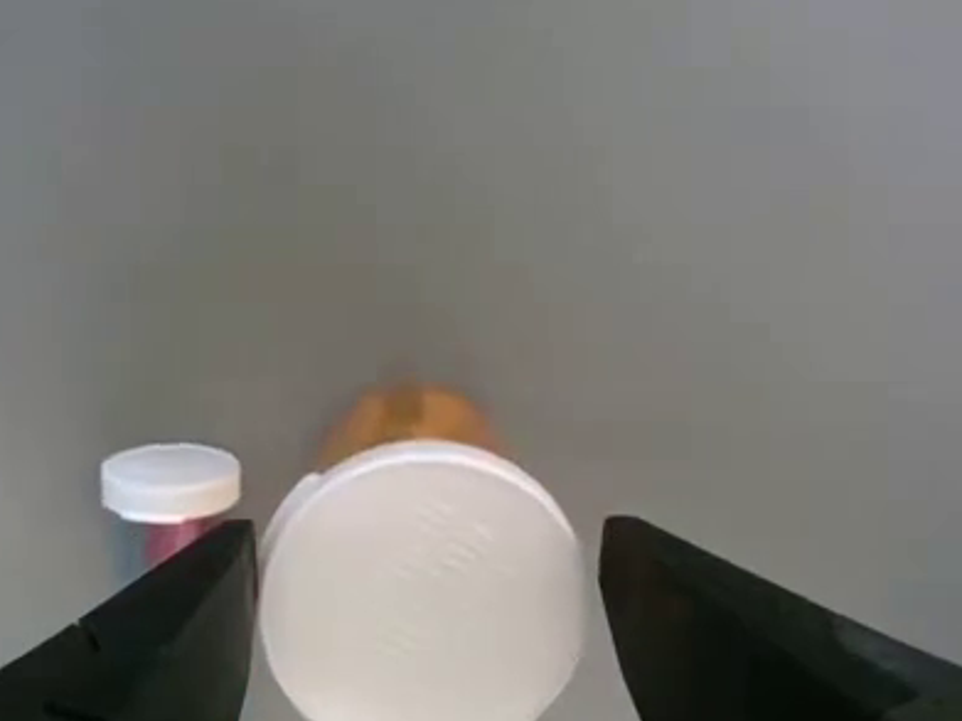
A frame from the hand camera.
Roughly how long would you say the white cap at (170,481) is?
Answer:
A ruler laid along the white cap at (170,481) would read about 1.0 inches.
